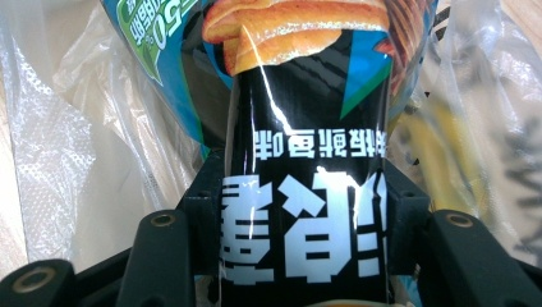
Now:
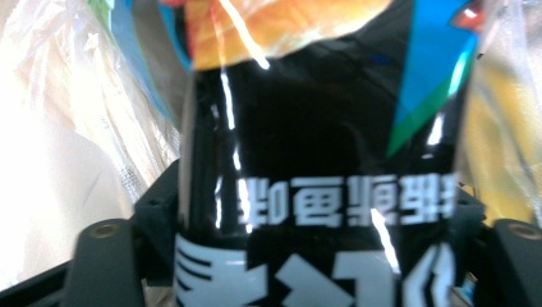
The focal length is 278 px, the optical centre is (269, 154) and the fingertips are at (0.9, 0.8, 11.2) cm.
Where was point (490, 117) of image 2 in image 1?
[437, 142]
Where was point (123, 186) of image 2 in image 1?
[146, 187]
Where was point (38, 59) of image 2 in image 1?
[81, 86]
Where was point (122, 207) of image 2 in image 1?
[143, 205]
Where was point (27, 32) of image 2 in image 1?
[79, 64]
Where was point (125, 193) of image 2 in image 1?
[148, 194]
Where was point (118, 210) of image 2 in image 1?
[140, 207]
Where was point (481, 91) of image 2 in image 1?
[429, 122]
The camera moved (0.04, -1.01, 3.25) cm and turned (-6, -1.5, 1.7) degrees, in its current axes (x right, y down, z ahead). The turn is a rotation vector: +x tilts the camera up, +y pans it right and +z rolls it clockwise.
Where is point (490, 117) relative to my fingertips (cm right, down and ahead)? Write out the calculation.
In image 1: (437, 142)
Lens distortion: small
With the camera's turn undone = (437, 142) rotated by (6, 1.5, -1.7) degrees = (448, 107)
Parallax in x = 448 - 490 = -42 px
Pixels from centre = 448 - 269 = 179 px
Depth = (focal length · move right - pixels from centre · move ahead) / parallax = (278 · 0.04 - 179 · 3.25) / (-42) = (11.12 - 581.75) / (-42) = -570.63 / (-42) = 13.6 cm
Right of the camera = (x - centre x) · depth / focal length = (490 - 269) · 13.6 / 278 = 10.8 cm
Down from the camera = (y - centre y) · depth / focal length = (117 - 154) · 13.6 / 278 = -1.8 cm
From the fingertips = (right, down, depth) - fingertips = (10.8, -1.8, 13.6) - (0.9, 0.8, 11.2) = (9.9, -2.6, 2.4) cm
Between the fingers? no
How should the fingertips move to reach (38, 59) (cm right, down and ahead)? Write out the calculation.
In image 1: (81, 86)
Lens distortion: small
With the camera's turn undone = (81, 86) rotated by (6, 1.5, -1.7) degrees = (84, 61)
Parallax in x = 84 - 38 = 46 px
Pixels from centre = 84 - 269 = -185 px
Depth = (focal length · move right - pixels from centre · move ahead) / parallax = (278 · 0.04 - (-185) · 3.25) / 46 = (11.12 - (-601.25)) / 46 = 612.37 / 46 = 13.3 cm
Right of the camera ≈ -11.2 cm
Down from the camera ≈ -4.6 cm
From the fingertips = (right, down, depth) - fingertips = (-11.2, -4.6, 13.3) - (0.9, 0.8, 11.2) = (-12.1, -5.4, 2.1) cm
Between the fingers? no
